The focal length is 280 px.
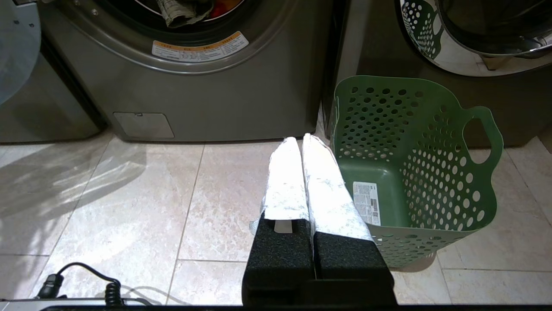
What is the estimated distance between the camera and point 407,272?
0.687 metres

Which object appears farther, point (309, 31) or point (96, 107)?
point (96, 107)

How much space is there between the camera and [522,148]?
916 mm

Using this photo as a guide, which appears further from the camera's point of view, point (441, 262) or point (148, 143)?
point (148, 143)

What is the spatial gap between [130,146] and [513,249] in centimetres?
115.6

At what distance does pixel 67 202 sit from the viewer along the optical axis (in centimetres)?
80.5

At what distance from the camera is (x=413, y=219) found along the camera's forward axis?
0.739m

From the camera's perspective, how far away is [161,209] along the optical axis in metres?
0.790

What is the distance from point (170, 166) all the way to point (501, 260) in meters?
0.950

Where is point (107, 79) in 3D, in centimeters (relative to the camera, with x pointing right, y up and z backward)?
(-44.6, 20.2, -72.8)

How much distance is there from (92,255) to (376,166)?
82.2cm

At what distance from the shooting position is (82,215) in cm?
78.1

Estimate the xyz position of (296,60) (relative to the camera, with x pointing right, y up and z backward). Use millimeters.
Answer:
(46, 238, -698)

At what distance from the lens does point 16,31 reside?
53.8 centimetres

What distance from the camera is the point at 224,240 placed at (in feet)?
2.405

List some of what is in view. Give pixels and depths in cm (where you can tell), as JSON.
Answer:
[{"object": "coiled black cable", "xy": [113, 293]}, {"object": "floor", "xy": [130, 190], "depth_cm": 82.8}, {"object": "laundry basket", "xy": [409, 164], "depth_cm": 78.1}, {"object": "white sticker", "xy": [366, 202], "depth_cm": 80.3}]

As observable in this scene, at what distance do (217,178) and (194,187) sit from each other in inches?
2.92
